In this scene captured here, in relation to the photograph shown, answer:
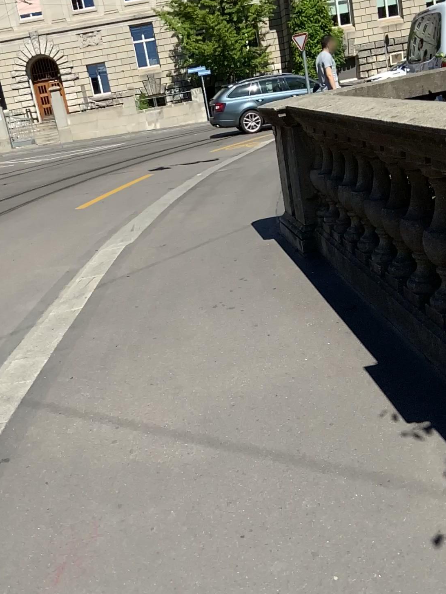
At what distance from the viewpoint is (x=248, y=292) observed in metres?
4.19

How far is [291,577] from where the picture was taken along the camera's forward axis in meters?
1.81

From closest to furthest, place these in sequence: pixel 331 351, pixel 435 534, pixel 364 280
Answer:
pixel 435 534, pixel 331 351, pixel 364 280

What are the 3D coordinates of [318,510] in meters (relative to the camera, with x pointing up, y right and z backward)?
(-0.67, 0.30, -2.06)

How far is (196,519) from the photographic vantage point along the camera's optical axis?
2.14 meters

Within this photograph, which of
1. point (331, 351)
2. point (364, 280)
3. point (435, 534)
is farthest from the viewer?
point (364, 280)

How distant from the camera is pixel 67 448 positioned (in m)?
2.74

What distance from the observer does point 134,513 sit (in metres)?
2.23

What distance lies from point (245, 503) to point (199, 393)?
0.88 m

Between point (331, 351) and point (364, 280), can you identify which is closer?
point (331, 351)

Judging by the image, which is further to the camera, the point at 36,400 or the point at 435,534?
the point at 36,400

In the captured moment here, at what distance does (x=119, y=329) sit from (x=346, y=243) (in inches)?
59.0

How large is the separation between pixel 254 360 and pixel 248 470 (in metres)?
0.94

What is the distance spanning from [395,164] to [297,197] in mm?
2031

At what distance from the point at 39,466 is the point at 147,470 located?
49 cm

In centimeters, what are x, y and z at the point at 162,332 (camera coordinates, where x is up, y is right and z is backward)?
(-21, -35, -380)

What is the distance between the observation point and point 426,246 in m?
2.73

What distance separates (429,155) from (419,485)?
3.73 ft

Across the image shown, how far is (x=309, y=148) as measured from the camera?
451 cm

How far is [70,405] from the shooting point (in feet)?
10.2

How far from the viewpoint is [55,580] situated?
200cm

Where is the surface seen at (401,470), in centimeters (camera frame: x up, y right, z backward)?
(-58, 59, -217)
